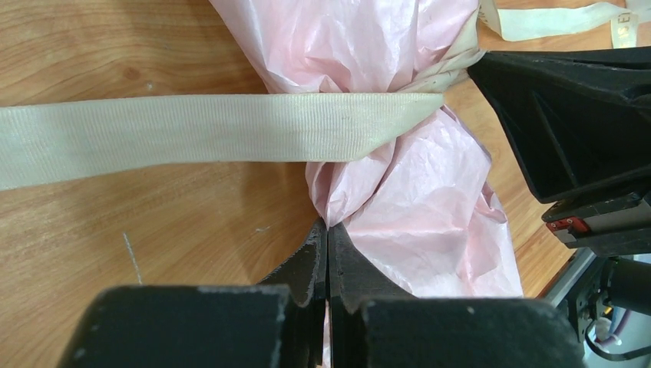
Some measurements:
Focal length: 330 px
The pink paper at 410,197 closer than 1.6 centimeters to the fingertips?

no

